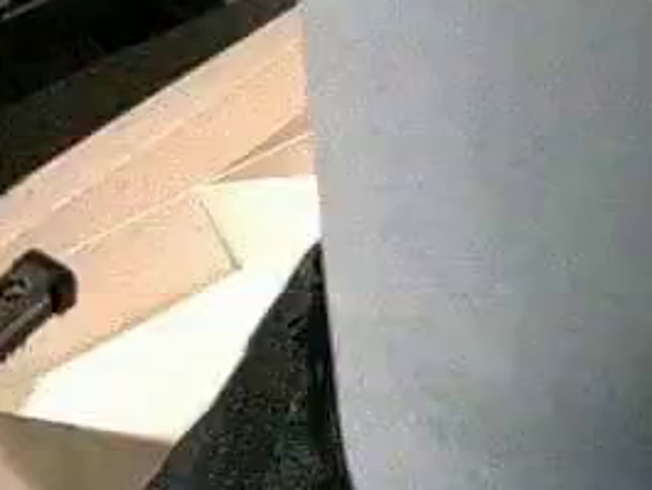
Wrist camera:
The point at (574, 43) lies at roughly 0.042 m from the camera.
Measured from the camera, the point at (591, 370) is 0.051 m away.
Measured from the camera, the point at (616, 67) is 0.041 m away.
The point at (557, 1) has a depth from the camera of 0.041 m.
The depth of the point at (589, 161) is 0.044 m.
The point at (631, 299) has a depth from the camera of 0.047 m.
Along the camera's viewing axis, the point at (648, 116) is 0.042 m out.
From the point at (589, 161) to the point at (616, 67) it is 0.005 m.
